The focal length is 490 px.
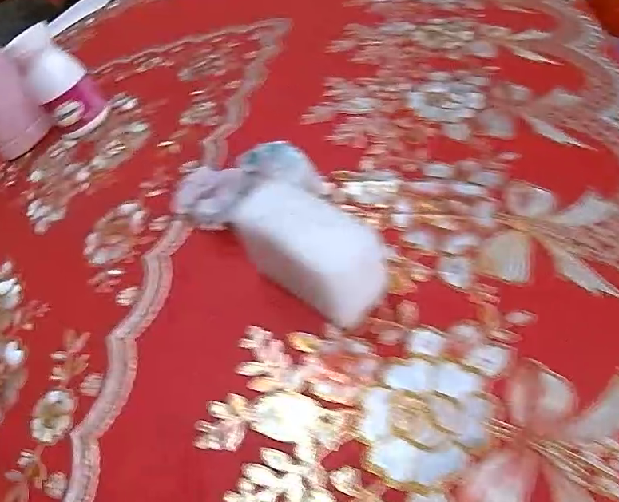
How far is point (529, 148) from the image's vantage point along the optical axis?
0.816 feet

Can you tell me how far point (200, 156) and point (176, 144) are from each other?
30mm

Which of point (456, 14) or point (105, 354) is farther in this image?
point (456, 14)

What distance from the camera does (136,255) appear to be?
0.262 metres

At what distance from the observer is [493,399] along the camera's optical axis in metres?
0.164

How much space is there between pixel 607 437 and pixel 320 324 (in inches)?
4.81

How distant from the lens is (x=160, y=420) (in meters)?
0.189

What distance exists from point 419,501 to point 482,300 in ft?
0.280

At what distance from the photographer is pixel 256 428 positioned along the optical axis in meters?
0.177

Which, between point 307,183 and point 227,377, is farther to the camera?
point 307,183

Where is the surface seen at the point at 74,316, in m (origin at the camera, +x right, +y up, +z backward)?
(-0.127, -0.030, -0.246)

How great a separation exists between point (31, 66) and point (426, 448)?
391 millimetres

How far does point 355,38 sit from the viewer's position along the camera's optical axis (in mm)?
374

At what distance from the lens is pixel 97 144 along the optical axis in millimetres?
369

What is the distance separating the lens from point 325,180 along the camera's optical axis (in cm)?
26.2

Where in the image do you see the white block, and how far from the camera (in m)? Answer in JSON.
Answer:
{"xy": [314, 246], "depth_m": 0.179}

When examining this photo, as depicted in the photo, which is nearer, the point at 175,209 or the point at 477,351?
the point at 477,351

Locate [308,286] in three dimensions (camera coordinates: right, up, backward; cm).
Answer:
(0.0, -1.3, -18.9)
